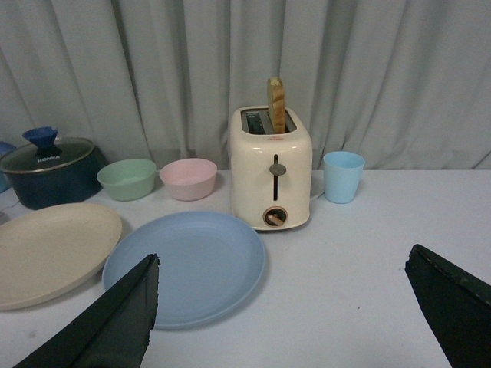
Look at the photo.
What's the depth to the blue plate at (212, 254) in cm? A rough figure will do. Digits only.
47

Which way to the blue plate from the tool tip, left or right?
left

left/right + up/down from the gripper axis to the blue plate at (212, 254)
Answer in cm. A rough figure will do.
left by 6 and down by 26

